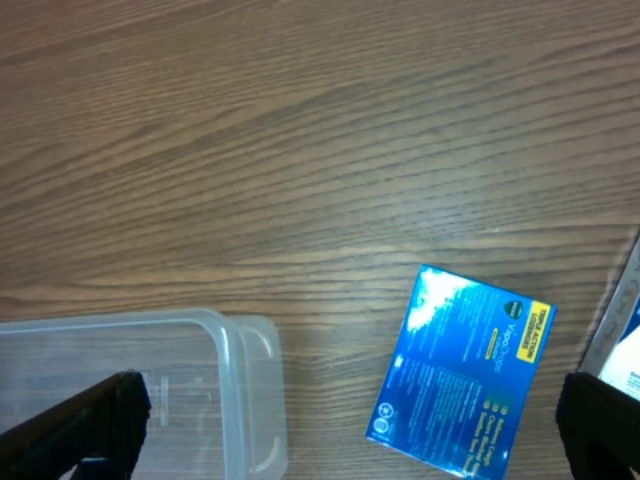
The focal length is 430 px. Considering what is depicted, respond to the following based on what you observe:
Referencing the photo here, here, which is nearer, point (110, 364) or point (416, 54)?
point (416, 54)

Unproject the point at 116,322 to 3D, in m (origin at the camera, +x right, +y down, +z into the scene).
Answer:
(-0.108, 0.044, 0.237)

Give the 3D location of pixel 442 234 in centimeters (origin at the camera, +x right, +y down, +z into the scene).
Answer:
(8.4, -0.4, 29.1)

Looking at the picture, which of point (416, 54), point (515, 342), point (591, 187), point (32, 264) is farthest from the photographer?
point (32, 264)

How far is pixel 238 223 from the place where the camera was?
1.085 feet

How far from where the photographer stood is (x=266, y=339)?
1.019ft

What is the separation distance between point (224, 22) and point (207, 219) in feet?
0.533

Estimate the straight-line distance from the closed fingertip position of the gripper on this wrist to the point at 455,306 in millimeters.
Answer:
178

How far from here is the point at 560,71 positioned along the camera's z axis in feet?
0.925

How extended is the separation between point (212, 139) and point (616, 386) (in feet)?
1.033

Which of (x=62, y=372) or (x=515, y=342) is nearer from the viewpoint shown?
(x=515, y=342)

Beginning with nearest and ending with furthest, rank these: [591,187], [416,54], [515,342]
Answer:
[515,342] → [591,187] → [416,54]

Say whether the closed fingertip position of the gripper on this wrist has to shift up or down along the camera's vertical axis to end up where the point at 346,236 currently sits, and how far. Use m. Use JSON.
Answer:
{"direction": "up", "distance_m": 0.037}

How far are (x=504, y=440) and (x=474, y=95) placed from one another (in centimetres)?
22.3

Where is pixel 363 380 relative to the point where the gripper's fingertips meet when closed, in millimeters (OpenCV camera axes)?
(24, 61, 199)

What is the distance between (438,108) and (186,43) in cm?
21.5

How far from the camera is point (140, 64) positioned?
37.1 centimetres

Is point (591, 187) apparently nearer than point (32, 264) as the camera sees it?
Yes

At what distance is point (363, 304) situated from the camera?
11.79 inches

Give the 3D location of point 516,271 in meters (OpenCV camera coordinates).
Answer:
(0.129, 0.021, 0.276)

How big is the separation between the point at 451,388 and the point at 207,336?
17.8cm

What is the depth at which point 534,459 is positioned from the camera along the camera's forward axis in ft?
0.855

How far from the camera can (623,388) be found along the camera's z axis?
220 mm

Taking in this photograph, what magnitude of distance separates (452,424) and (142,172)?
295 mm

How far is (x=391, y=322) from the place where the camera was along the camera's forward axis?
29.3 cm

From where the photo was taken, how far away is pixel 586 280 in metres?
0.264

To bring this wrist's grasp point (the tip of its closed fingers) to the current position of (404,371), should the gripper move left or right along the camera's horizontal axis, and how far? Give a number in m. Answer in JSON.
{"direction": "right", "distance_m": 0.046}
